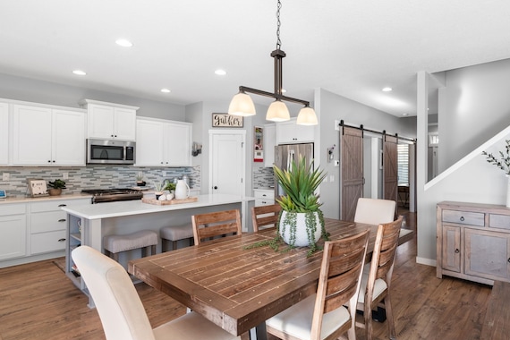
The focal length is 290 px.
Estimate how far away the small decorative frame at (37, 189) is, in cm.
418.4
